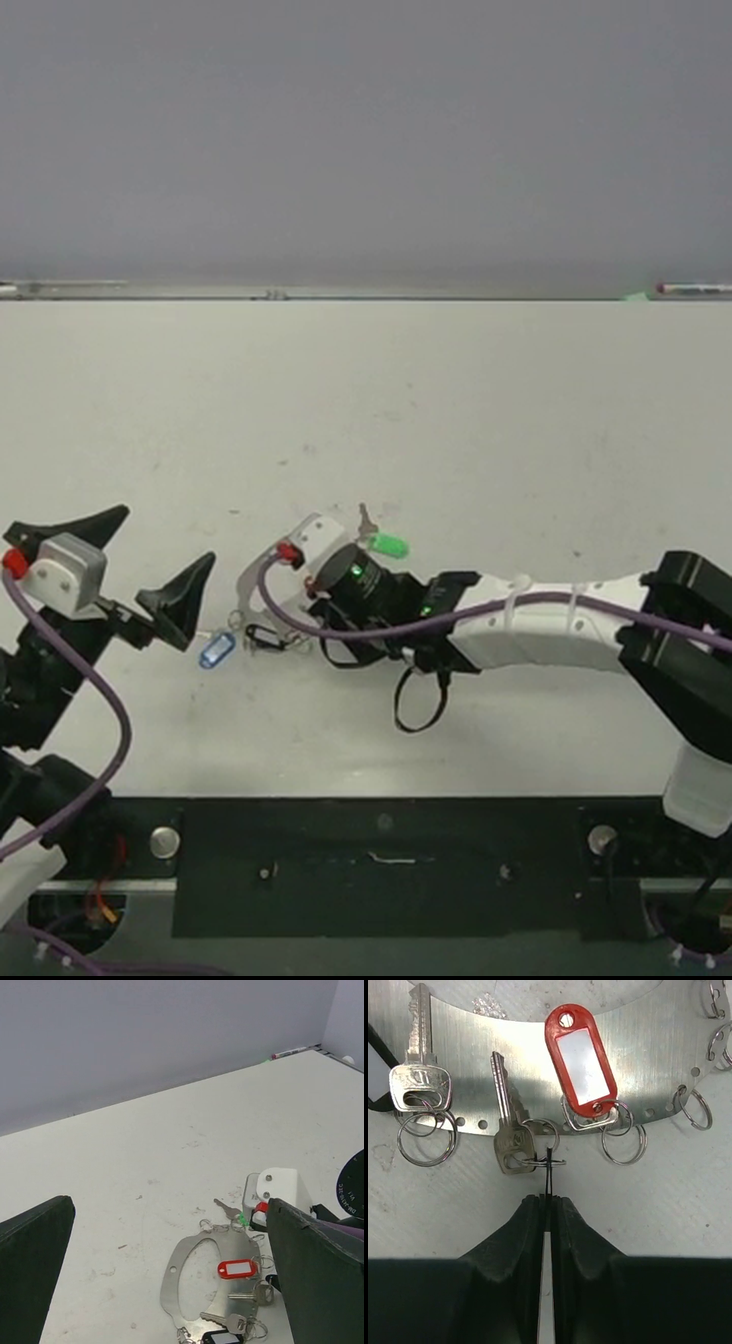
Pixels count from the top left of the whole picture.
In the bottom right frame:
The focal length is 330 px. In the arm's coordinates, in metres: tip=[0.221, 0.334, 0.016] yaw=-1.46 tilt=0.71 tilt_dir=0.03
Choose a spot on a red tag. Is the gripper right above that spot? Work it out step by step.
Red tag: at (582, 1060)
Spot straight below the gripper: (545, 1194)
Error right in the picture ≈ 0.015 m
Error up in the picture ≈ 0.063 m
Picture right, in the arm's axes = (cos(yaw), sin(yaw)) = (cos(-1.46), sin(-1.46)) = (0.111, -0.994)
Picture up, in the arm's axes = (-sin(yaw), cos(yaw)) = (0.994, 0.111)
Move = error right · picture right + error up · picture up = 0.015 · (0.111, -0.994) + 0.063 · (0.994, 0.111) = (0.064, -0.008) m
Goal = tip + move = (0.221, 0.334) + (0.064, -0.008) = (0.285, 0.326) m
Length of the move = √(0.064² + (-0.008)²) = 0.064 m
Lined up (within 0.02 m)? 0.064 ≥ 0.02, so no
